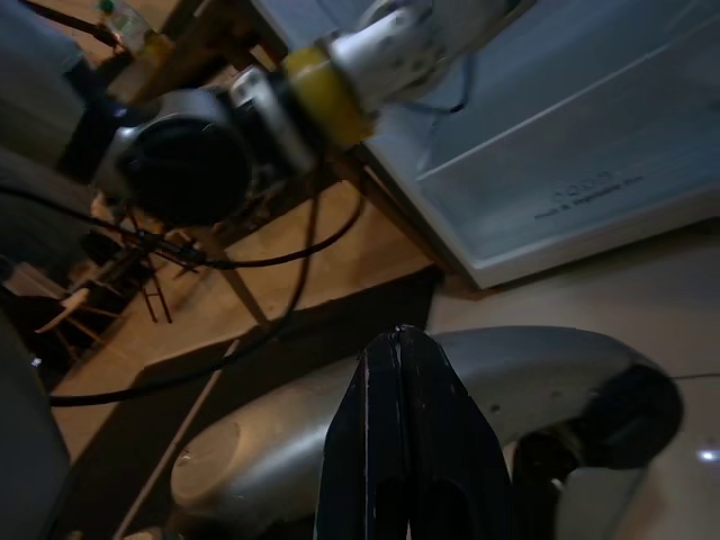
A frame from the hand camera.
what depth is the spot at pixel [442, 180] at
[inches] 32.5 inches
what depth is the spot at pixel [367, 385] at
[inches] 3.3 inches
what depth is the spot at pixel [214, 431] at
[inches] 13.5 inches
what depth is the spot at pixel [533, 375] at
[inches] 13.7 inches
